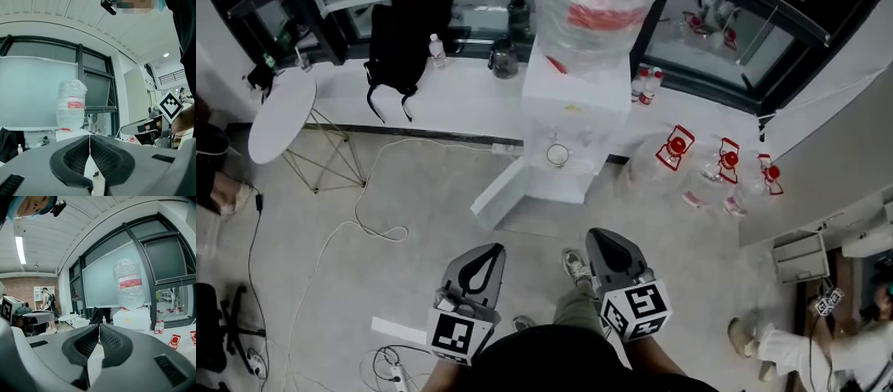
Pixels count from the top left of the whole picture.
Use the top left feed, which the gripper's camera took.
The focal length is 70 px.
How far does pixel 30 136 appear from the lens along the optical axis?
768mm

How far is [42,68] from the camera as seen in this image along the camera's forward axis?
39.97 inches

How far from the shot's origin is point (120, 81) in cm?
169.8

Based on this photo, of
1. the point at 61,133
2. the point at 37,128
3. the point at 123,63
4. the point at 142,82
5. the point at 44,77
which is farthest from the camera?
the point at 123,63

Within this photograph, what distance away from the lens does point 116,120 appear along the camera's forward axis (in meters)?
1.626

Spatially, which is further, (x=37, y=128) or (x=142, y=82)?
(x=142, y=82)

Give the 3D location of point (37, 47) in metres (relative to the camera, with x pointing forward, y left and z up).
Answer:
(1.024, 1.309, 1.178)

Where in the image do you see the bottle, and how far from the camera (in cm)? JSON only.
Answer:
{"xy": [71, 106], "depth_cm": 55.7}

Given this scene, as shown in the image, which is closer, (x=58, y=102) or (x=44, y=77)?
(x=58, y=102)

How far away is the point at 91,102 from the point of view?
147.4 centimetres

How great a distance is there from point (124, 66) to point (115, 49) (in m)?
0.562

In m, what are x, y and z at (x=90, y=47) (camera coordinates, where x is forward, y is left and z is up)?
(1.655, 0.182, 1.365)

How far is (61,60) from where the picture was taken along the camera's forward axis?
1.230m

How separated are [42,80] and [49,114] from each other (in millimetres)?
631

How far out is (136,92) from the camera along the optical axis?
1.361m

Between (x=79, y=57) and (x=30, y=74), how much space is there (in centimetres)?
106.3

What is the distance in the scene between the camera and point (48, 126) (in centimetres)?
96.3

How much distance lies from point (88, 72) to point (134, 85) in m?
1.025
